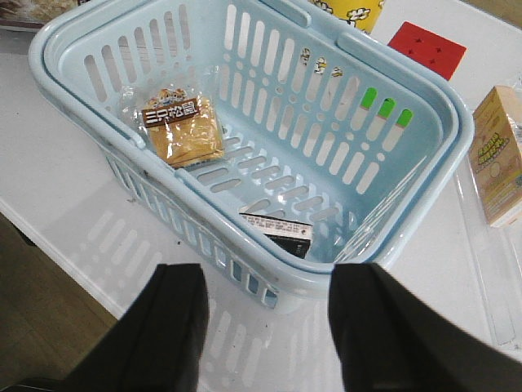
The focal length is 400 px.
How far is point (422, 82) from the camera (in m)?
0.34
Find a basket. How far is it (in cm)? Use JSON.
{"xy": [347, 136], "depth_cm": 42.2}
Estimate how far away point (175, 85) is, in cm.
46.5
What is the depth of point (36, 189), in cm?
45.2
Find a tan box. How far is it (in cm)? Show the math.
Pixel: (495, 153)
Edge pixels: (495, 86), (495, 226)
Span in the image = 226 - 86 = 140 px
True span ≈ 17.0 cm
Distance = focal length × true span / span in the image = 400 × 17.0 / 140 = 48.6 cm
